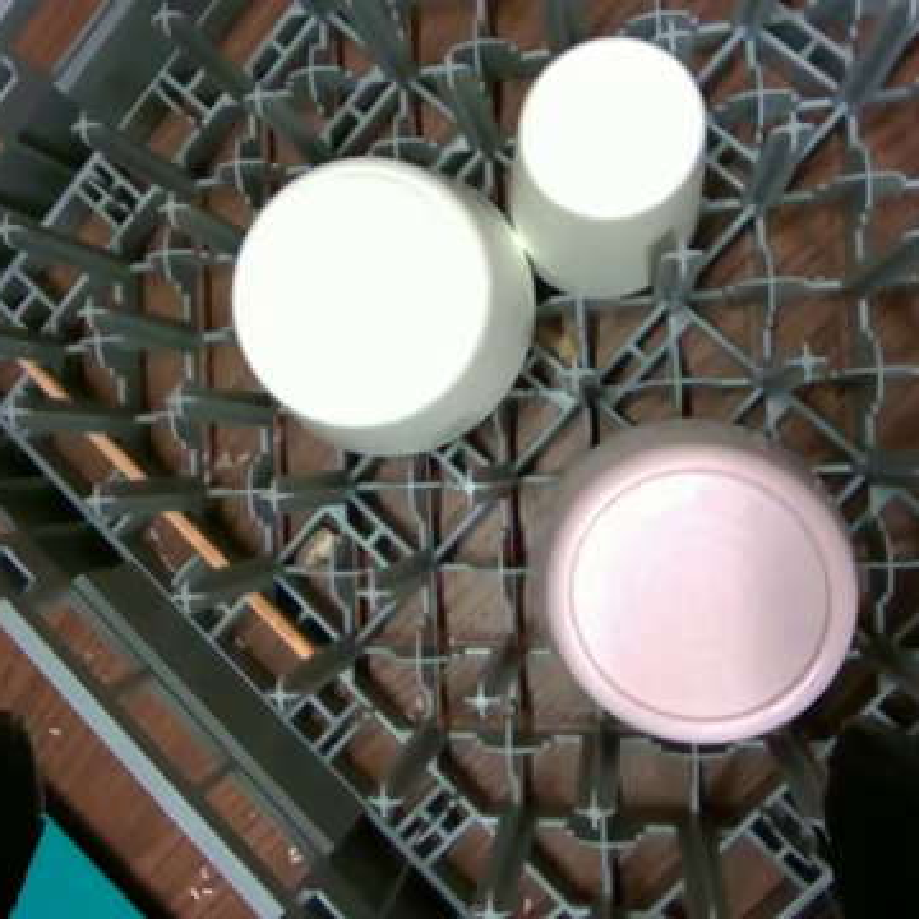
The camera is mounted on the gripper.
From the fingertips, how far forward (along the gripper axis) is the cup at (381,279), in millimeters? 223
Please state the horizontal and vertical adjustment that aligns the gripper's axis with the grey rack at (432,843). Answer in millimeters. right 1; down 247
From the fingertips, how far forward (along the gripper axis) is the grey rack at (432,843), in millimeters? 197
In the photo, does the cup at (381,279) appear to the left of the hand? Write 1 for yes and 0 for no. 1
